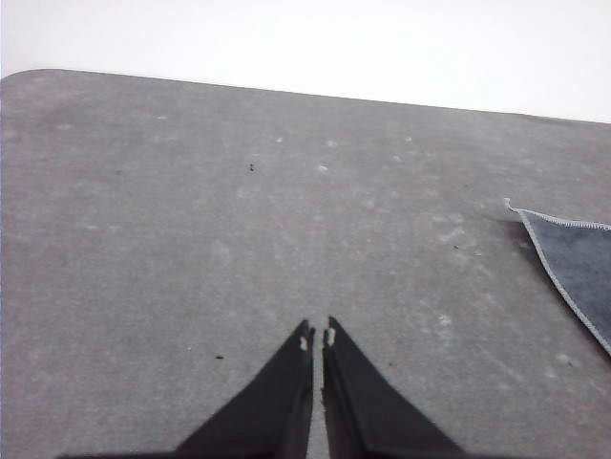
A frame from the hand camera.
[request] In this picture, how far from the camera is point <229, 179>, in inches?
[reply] Estimated at 17.0 inches.
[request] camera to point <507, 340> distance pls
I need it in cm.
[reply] Around 29.3 centimetres.
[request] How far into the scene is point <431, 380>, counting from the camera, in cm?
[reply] About 25.7 centimetres from the camera.
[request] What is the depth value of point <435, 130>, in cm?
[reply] Depth: 63.4 centimetres.
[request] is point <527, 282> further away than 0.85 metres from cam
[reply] no
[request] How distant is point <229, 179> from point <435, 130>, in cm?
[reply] It comes to 34.2 centimetres.
